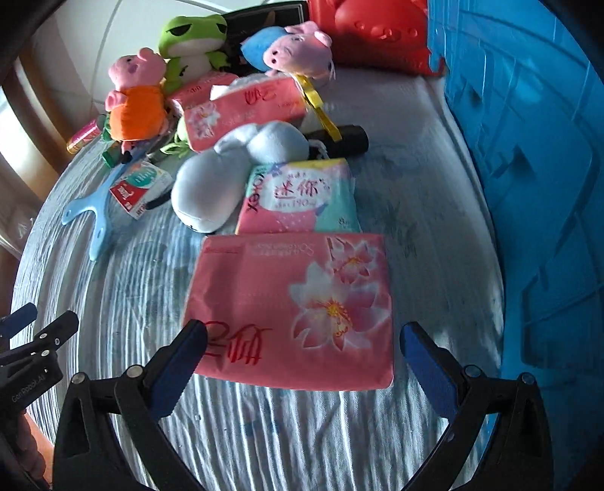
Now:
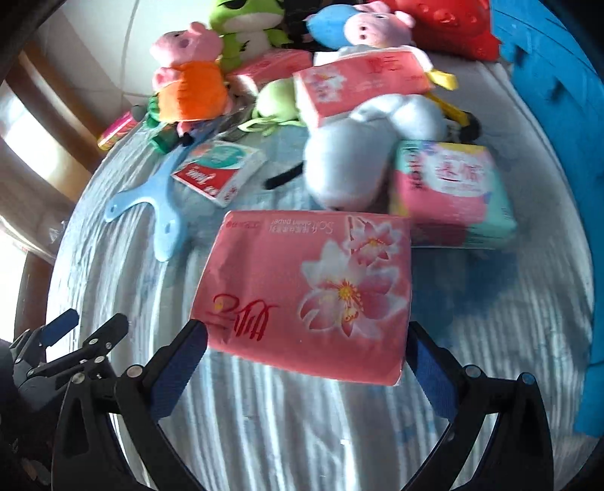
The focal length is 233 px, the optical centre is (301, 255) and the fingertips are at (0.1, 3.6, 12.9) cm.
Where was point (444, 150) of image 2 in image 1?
[290, 170]
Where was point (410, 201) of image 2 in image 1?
[241, 219]
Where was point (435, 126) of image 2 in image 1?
[285, 149]
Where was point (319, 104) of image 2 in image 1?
[195, 140]
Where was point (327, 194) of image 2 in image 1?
[181, 216]
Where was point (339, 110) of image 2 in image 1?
[209, 144]
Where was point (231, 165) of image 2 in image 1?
[146, 185]
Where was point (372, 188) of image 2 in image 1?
[222, 210]
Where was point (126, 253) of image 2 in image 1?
[71, 253]
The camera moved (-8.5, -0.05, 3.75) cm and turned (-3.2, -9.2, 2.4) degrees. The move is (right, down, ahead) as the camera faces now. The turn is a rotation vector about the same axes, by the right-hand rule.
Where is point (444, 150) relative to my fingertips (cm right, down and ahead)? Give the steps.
Match in image 1: (290, 170)
Lens distortion: too large to triangulate
Depth by eye ≈ 12.6 cm
Right of the camera ≈ 9.8 cm
Down from the camera ≈ -7.2 cm
From the fingertips = (right, down, depth) - fingertips = (9.8, -7.2, 12.6) - (0.1, 3.6, 12.9) = (9.7, -10.8, -0.3) cm
Is that point where the fingertips would close? no
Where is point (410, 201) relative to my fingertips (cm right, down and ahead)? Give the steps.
Match in image 1: (241, 219)
Lens distortion: too large to triangulate
Depth by eye ≈ 12.5 cm
Right of the camera ≈ 6.4 cm
Down from the camera ≈ -3.2 cm
From the fingertips = (right, down, depth) - fingertips = (6.4, -3.2, 12.5) - (0.1, 3.6, 12.9) = (6.3, -6.8, -0.4) cm
Is that point where the fingertips would close? no
